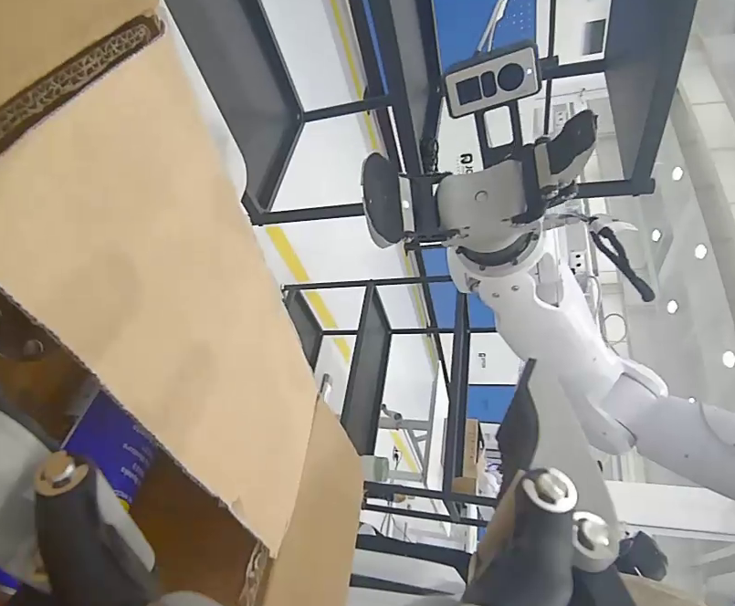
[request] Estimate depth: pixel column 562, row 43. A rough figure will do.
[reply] 317 centimeters
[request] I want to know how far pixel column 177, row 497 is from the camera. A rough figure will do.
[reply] 22 centimeters
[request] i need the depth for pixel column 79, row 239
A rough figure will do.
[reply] 11 centimeters
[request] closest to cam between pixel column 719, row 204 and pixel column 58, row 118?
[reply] pixel column 58, row 118
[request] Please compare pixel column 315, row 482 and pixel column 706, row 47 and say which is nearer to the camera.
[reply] pixel column 315, row 482
